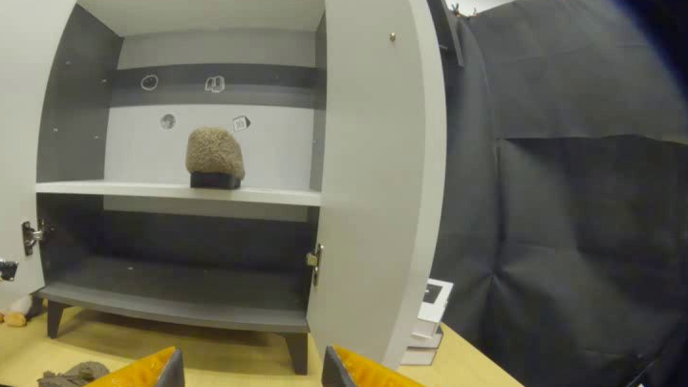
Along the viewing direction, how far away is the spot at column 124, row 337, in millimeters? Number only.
380
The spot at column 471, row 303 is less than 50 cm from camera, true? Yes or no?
No.
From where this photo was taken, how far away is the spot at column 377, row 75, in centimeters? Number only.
22.2
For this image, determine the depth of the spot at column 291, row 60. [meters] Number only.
0.651
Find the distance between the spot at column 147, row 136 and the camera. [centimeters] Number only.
58.6
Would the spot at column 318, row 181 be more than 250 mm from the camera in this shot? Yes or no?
Yes.
